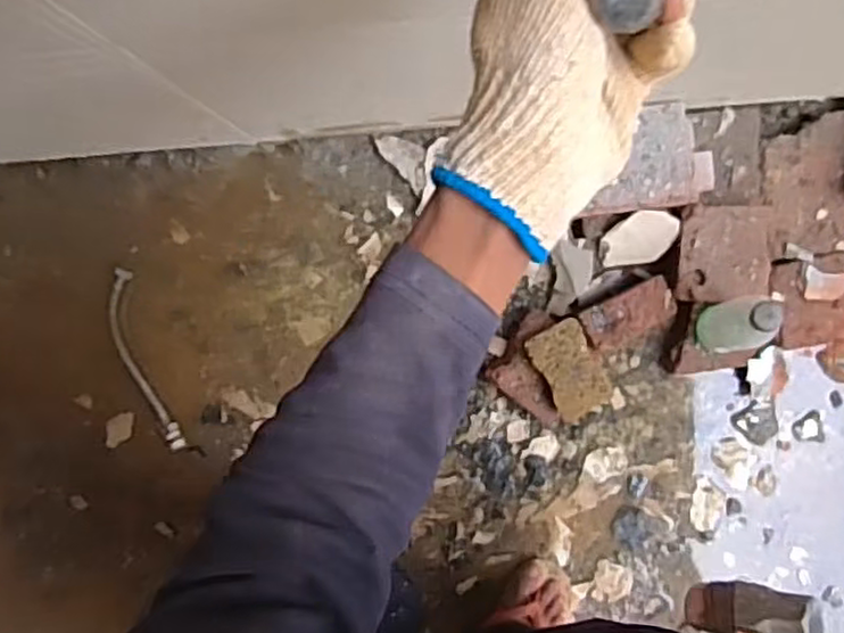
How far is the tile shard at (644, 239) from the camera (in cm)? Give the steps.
Edges: (599, 243), (679, 233)
Actual size ≈ 9.4 cm
Apparent size = √((679 - 599)² + (243 - 233)²) = 81 px
Focal length ≈ 770 px
Depth = focal length · actual size / apparent size = 770 · 9.4 / 81 = 89.4 cm
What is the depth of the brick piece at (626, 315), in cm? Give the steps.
Edges: (588, 338), (672, 297)
Actual size ≈ 11.1 cm
Apparent size = √((672 - 588)² + (338 - 297)²) = 93 px
Depth = focal length · actual size / apparent size = 770 · 11.1 / 93 = 91.9 cm
